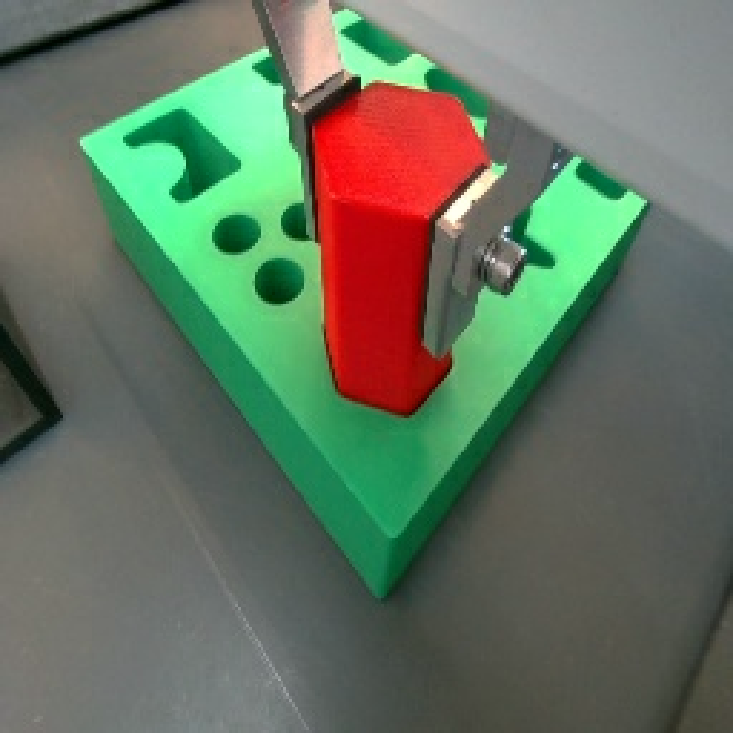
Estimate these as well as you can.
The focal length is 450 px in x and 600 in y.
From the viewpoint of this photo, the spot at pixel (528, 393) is 22.3 cm away.
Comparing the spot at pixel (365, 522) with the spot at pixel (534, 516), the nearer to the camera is the spot at pixel (365, 522).
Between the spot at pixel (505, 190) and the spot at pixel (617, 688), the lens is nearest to the spot at pixel (505, 190).
